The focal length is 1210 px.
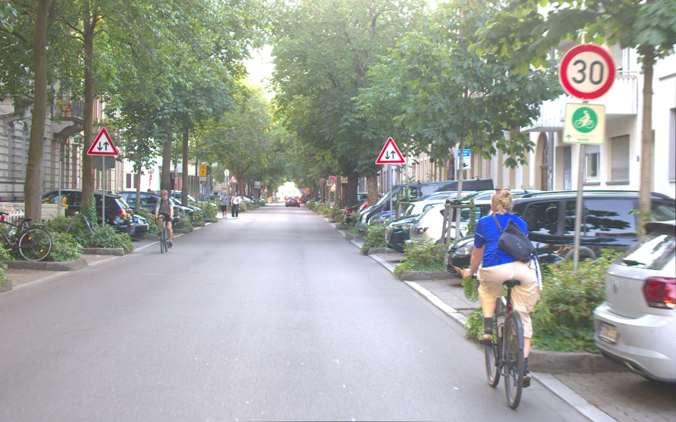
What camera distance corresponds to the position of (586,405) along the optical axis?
945 centimetres

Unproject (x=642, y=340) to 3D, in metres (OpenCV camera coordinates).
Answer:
(2.25, 0.97, 8.84)

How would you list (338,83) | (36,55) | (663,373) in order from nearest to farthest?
(663,373) < (36,55) < (338,83)

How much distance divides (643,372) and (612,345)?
0.58 m

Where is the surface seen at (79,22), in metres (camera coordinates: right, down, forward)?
(-6.65, -4.75, 31.26)

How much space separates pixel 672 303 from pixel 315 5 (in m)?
35.5

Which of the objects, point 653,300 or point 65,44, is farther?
point 65,44

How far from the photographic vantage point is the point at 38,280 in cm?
2141

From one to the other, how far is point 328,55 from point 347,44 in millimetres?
940

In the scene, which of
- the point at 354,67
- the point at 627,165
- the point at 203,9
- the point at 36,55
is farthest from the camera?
the point at 354,67

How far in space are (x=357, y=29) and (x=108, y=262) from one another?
70.8 ft

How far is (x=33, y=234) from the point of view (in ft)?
80.2

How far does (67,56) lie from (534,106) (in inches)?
459

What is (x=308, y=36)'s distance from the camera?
44.7 meters

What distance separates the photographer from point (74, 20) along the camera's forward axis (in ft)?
98.3

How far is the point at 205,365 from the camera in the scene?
1113 centimetres

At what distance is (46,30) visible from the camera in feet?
83.5

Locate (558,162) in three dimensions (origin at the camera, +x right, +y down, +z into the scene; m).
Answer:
(8.03, -1.57, 43.37)

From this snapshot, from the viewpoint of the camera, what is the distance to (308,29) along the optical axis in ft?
151

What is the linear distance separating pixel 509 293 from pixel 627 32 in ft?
16.8

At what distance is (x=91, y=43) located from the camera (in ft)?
112

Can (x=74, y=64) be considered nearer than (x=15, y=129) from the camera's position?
Yes
